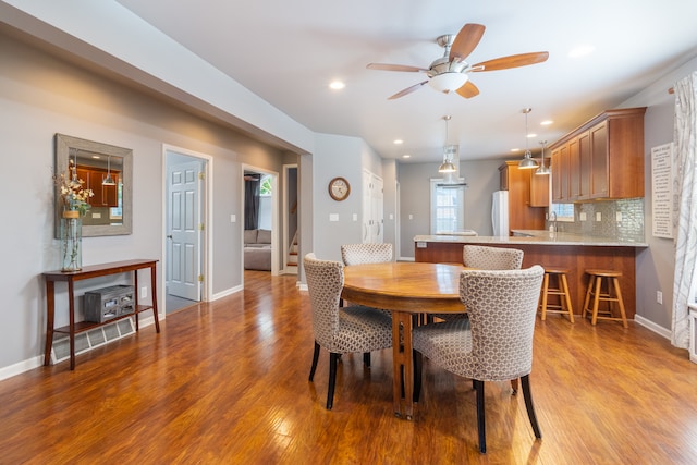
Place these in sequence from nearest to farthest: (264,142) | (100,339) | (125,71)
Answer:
(125,71)
(100,339)
(264,142)

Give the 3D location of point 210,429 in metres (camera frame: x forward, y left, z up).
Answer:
(1.82, 0.76, -1.08)

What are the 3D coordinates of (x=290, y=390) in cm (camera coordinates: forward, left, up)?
(223, 39, -106)

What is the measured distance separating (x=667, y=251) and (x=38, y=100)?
5.60m

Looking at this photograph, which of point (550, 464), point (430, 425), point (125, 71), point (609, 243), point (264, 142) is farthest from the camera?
point (264, 142)

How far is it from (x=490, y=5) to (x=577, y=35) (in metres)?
0.86

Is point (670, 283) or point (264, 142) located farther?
point (264, 142)

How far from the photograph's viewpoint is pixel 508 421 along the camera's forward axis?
6.16 ft

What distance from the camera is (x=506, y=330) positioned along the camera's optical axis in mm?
1614

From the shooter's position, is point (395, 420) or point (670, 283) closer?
point (395, 420)

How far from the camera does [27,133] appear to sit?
2.54 metres

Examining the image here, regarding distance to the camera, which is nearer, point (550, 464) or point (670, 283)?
point (550, 464)

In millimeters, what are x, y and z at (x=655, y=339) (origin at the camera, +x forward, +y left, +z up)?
(3115, -2871, -1000)

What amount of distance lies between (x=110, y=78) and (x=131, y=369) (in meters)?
2.66

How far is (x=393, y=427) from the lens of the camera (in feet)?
5.98

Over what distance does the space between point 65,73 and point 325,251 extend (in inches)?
143

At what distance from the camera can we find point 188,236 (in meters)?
4.70

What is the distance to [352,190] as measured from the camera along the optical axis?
5391 millimetres

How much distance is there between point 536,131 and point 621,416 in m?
4.46

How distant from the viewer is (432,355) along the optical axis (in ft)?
6.17

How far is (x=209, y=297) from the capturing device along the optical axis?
182 inches

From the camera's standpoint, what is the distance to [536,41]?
2535mm

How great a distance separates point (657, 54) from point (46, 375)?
5430mm
